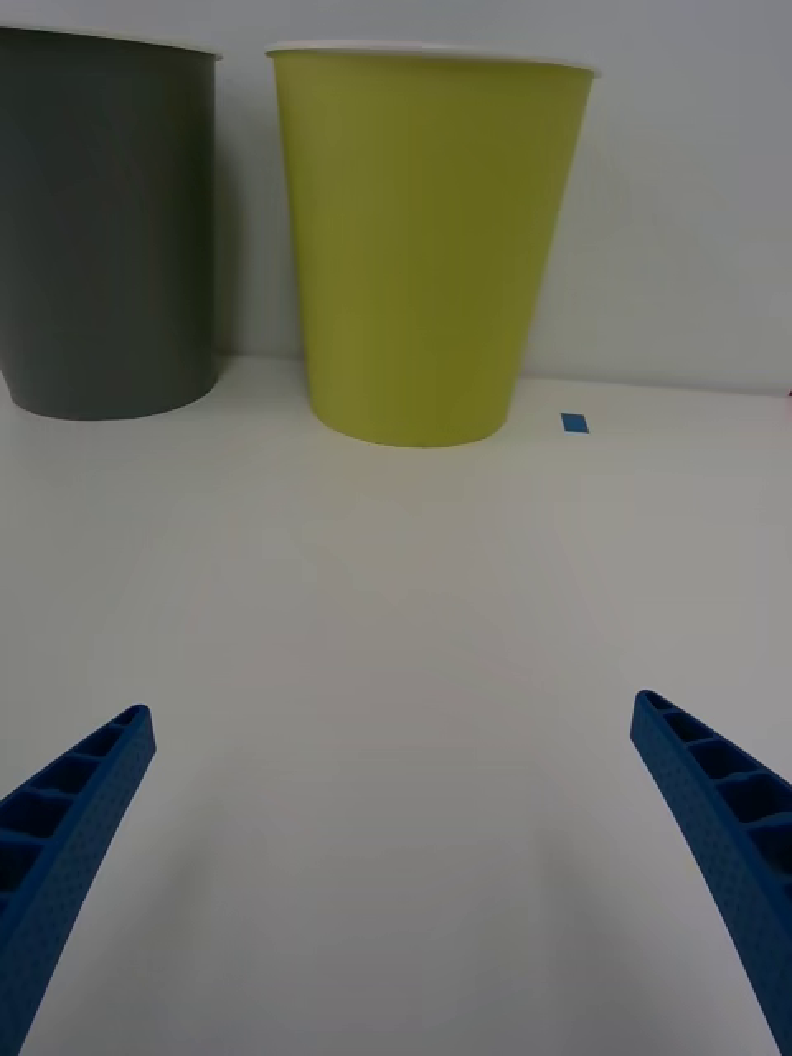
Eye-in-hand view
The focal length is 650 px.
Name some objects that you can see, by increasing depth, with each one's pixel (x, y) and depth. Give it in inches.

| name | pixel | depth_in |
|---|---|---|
| yellow-green bin | [426, 183] | 13.9 |
| dark gray bin | [108, 144] | 14.9 |

